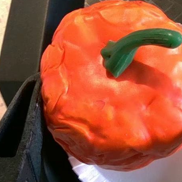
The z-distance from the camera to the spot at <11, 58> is 16 cm.
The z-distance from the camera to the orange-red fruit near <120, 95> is 9 cm.
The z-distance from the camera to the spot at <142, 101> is 9 cm.
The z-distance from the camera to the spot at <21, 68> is 15 cm.
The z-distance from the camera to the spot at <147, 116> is 9 cm.
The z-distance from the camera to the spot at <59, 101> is 9 cm.
